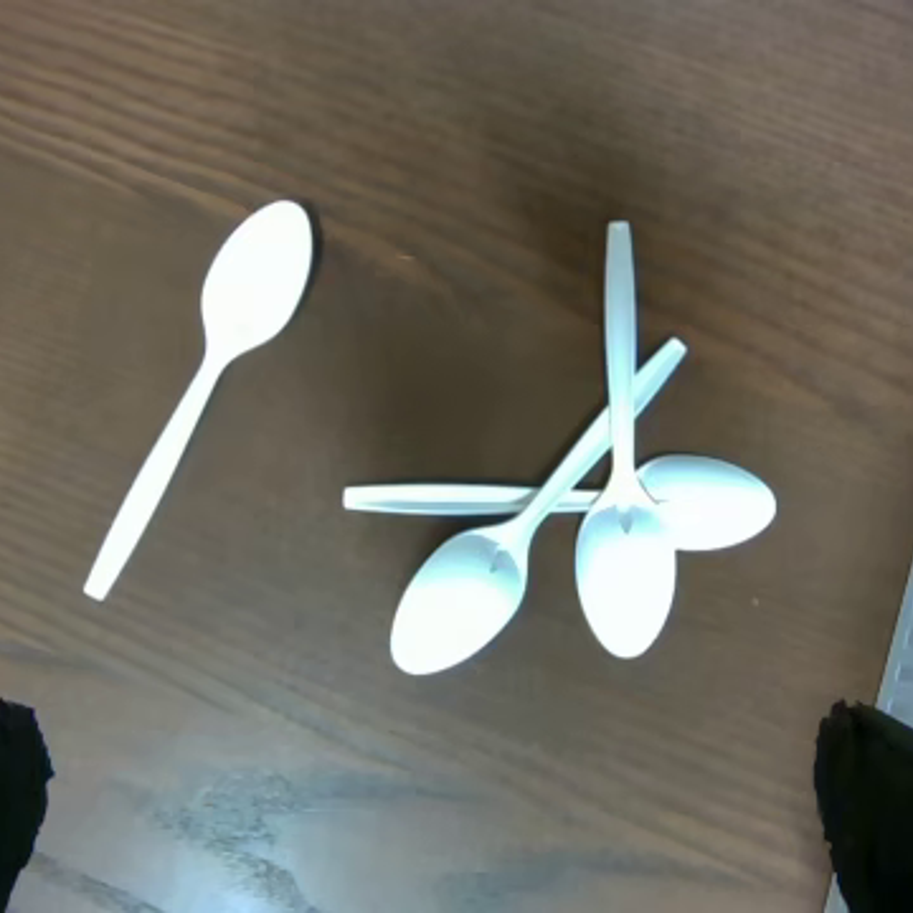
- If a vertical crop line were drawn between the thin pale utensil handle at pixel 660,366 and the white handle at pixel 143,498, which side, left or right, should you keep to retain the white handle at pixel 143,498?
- Left
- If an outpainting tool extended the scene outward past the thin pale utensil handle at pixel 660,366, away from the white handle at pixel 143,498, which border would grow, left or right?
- Right
